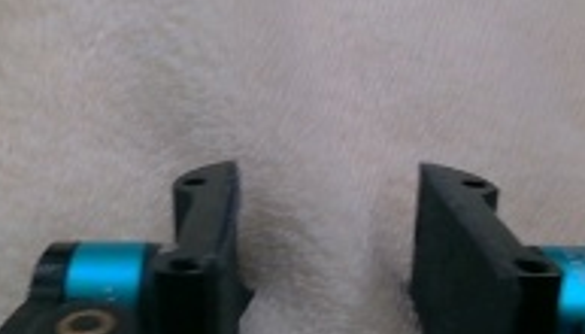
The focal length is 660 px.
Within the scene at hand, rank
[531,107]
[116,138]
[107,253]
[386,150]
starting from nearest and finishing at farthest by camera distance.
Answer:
[107,253]
[116,138]
[386,150]
[531,107]

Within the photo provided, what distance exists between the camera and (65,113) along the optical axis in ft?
0.36

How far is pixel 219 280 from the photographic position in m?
0.07

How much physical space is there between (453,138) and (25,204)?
3.46 inches

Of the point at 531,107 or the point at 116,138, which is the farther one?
the point at 531,107

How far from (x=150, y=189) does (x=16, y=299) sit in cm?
2.8

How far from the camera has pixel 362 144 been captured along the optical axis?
0.13m

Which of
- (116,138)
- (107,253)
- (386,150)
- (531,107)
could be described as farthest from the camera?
(531,107)

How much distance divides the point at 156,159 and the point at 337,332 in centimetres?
4.2

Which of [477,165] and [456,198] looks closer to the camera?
[456,198]

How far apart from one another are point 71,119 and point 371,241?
5.6cm

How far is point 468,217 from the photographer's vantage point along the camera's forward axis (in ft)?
0.29

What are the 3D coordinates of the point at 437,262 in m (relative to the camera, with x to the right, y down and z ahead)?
(0.021, 0.014, 0.095)

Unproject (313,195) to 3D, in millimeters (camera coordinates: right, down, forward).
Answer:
(4, 5, 119)

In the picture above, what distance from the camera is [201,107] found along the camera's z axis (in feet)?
0.40

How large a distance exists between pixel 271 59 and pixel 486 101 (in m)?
0.05

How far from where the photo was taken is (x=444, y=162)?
0.455ft

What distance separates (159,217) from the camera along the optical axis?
0.11 meters

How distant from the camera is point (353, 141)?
13.2 cm

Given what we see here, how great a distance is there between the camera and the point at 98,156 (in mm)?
109

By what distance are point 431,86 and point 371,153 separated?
28mm

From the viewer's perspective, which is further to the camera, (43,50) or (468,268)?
(43,50)

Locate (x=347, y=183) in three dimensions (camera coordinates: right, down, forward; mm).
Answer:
(10, 3, 124)
